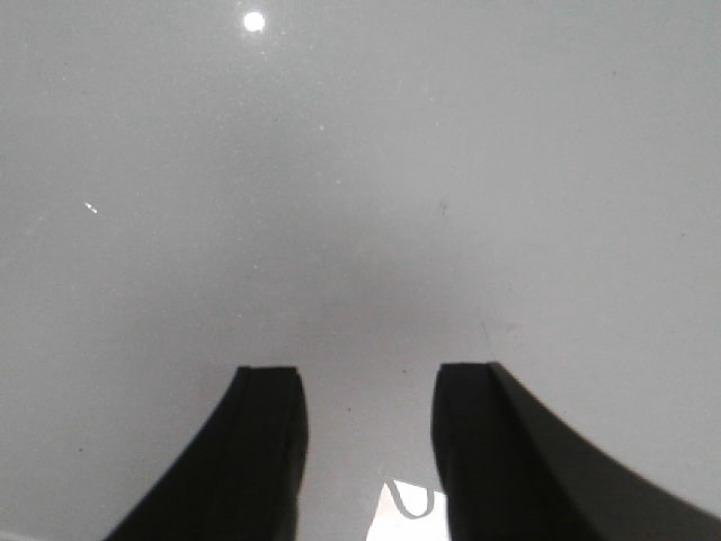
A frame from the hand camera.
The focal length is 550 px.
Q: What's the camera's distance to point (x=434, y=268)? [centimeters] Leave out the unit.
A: 24.6
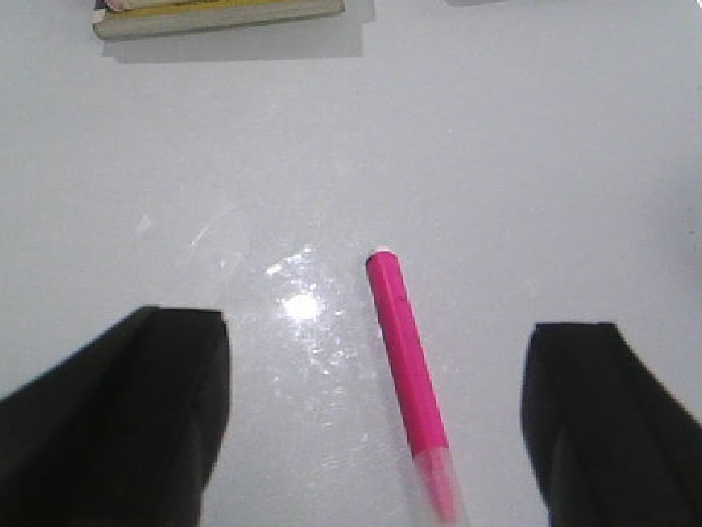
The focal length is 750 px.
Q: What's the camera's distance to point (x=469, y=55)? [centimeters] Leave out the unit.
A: 42.9
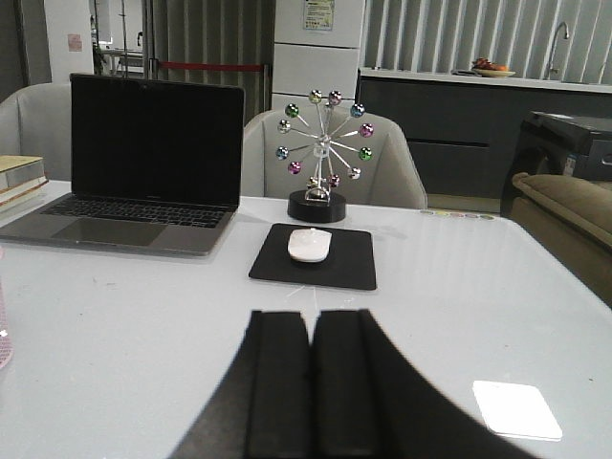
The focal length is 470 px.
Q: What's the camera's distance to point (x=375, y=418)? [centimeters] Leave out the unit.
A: 8.1
